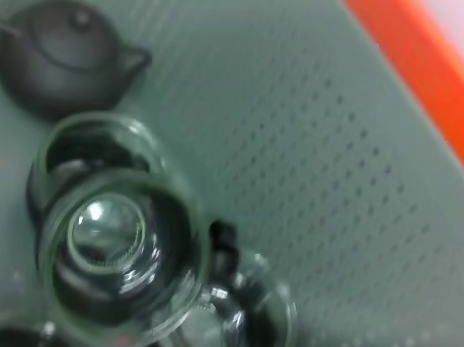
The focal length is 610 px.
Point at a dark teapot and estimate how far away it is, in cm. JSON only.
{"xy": [61, 60], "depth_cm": 34.9}
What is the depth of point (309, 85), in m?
0.303
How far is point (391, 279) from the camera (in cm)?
30.1
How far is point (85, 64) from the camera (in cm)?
35.4
